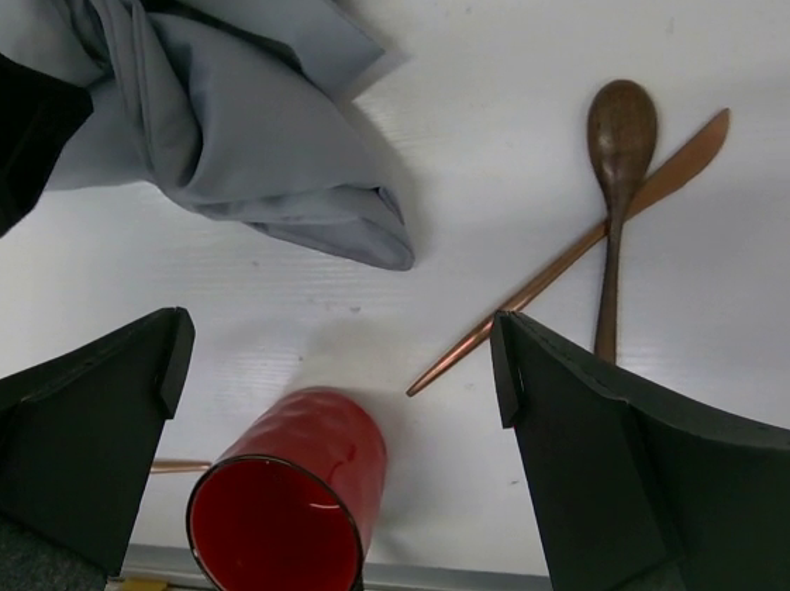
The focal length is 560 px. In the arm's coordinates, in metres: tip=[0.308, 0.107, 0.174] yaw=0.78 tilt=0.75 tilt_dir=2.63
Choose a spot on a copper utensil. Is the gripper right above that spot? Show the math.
Copper utensil: at (683, 165)
Where the gripper would land: (425, 243)
Gap right in the image ≈ 0.124 m
Gap up in the image ≈ 0.042 m
Image right, in the arm's axes = (cos(yaw), sin(yaw)) = (cos(0.78), sin(0.78)) = (0.711, 0.703)
Image up, in the arm's axes = (-sin(yaw), cos(yaw)) = (-0.703, 0.711)
Move = gap right × image right + gap up × image up = 0.124 × (0.711, 0.703) + 0.042 × (-0.703, 0.711) = (0.059, 0.117) m
Goal = tip + move = (0.308, 0.107) + (0.059, 0.117) = (0.367, 0.224) m
Distance to move = √(0.059² + 0.117²) = 0.131 m
Lined up (within 0.02 m)? 0.131 ≥ 0.02, so no
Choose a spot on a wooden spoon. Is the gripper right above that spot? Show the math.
Wooden spoon: at (621, 114)
Where the gripper would land: (425, 243)
Gap right in the image ≈ 0.093 m
Gap up in the image ≈ 0.066 m
Image right, in the arm's axes = (cos(yaw), sin(yaw)) = (cos(0.78), sin(0.78)) = (0.711, 0.703)
Image up, in the arm's axes = (-sin(yaw), cos(yaw)) = (-0.703, 0.711)
Move = gap right × image right + gap up × image up = 0.093 × (0.711, 0.703) + 0.066 × (-0.703, 0.711) = (0.020, 0.112) m
Goal = tip + move = (0.308, 0.107) + (0.020, 0.112) = (0.328, 0.219) m
Distance to move = √(0.020² + 0.112²) = 0.114 m
Lined up (within 0.02 m)? 0.114 ≥ 0.02, so no
